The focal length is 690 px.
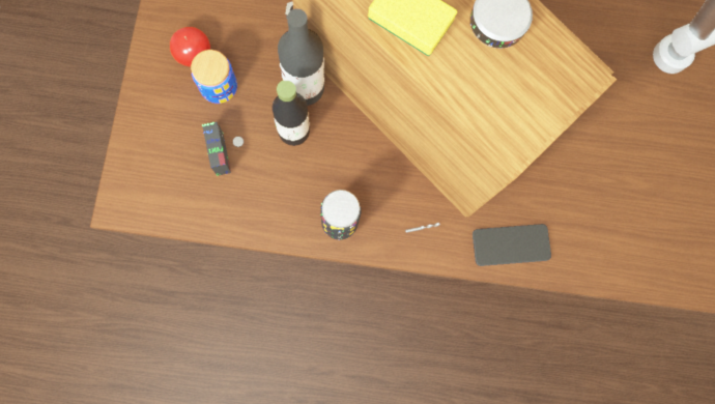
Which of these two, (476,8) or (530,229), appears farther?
(530,229)

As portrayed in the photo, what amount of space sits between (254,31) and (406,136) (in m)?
0.385

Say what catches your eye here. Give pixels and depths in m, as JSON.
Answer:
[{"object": "jar", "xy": [340, 214], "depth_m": 1.127}, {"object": "can", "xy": [501, 17], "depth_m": 0.958}, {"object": "sponge", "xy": [411, 13], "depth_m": 0.954}, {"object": "bottle", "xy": [302, 57], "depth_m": 1.109}]

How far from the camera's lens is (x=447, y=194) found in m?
1.273

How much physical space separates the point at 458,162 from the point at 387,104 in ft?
0.548

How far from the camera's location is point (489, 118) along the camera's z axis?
38.05 inches

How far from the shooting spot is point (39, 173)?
221.1 cm

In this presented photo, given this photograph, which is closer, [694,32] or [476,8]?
[476,8]

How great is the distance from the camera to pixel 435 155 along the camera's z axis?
45.51 inches

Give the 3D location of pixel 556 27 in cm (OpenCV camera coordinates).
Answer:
(29.4, -25.7, 99.6)

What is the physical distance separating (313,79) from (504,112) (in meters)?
0.371

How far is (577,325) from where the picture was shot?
86.10 inches

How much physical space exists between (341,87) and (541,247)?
48.2cm

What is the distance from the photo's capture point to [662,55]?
1.327 metres

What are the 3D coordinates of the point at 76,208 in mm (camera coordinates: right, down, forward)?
(-888, 21, 2195)

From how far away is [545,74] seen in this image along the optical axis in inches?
38.66

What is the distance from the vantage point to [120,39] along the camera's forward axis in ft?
7.554
